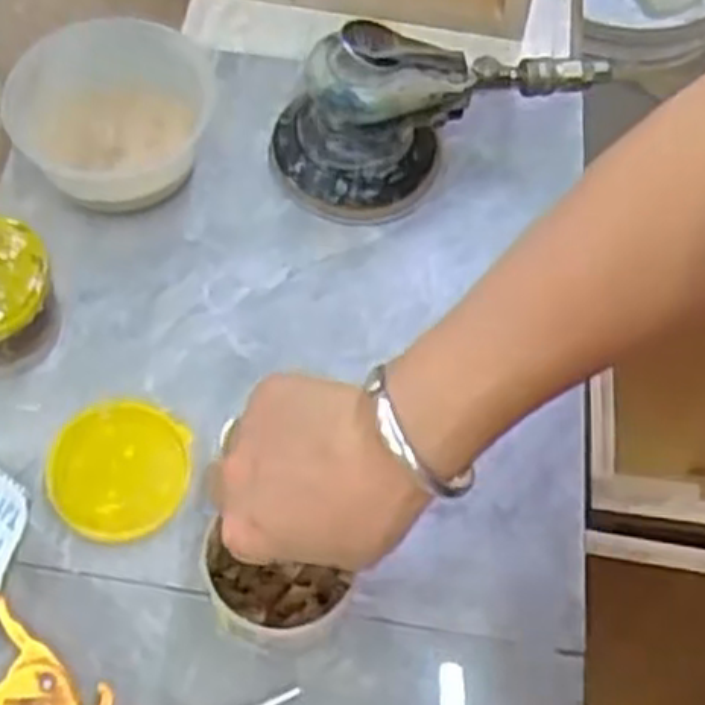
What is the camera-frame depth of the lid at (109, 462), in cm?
59.9
